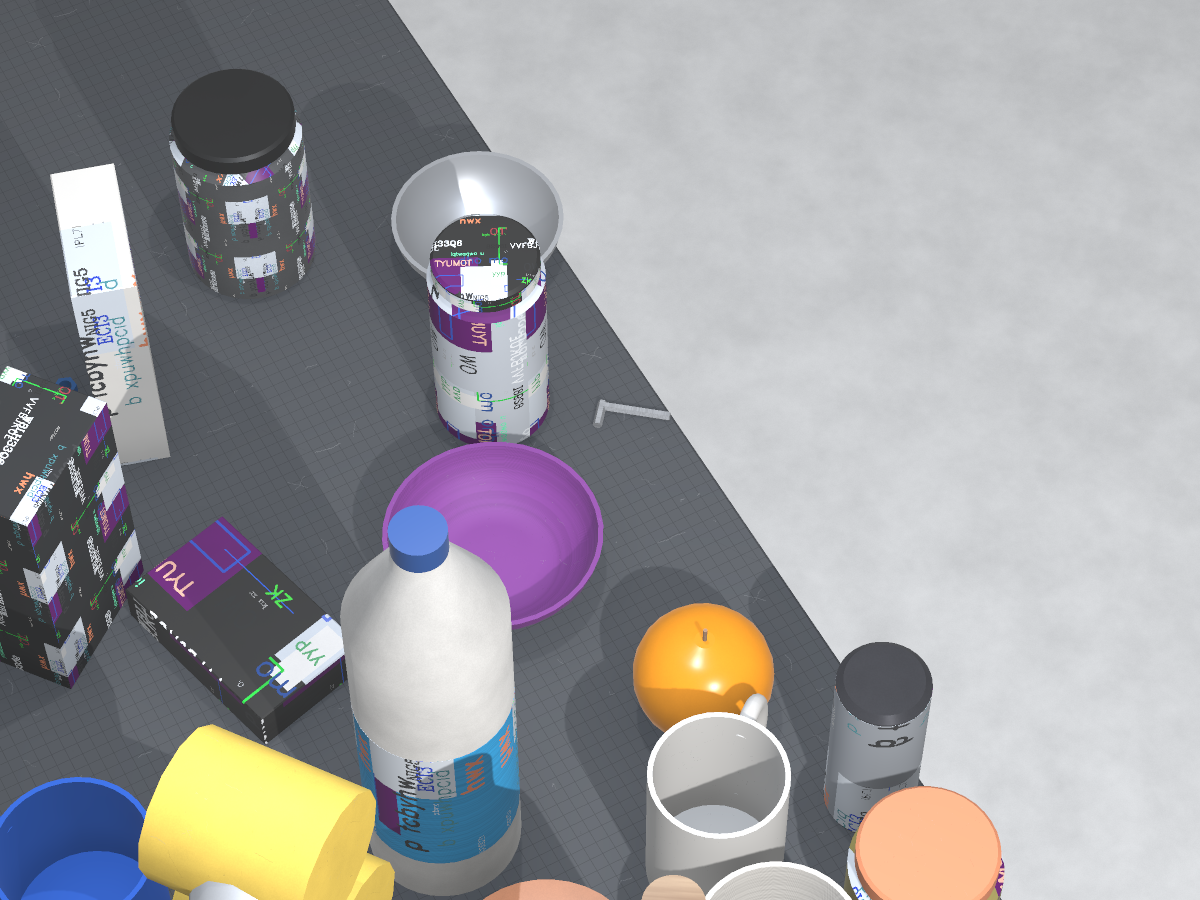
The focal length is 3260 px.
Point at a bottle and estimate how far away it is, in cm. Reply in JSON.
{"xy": [434, 707], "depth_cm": 167.6}
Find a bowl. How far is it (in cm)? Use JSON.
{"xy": [513, 520], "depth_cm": 199.0}
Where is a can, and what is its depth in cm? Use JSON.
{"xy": [875, 729], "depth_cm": 176.7}
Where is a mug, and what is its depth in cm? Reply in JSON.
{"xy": [716, 795], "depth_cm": 186.9}
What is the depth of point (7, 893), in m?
1.81
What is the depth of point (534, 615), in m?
1.91
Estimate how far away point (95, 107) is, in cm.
218.5
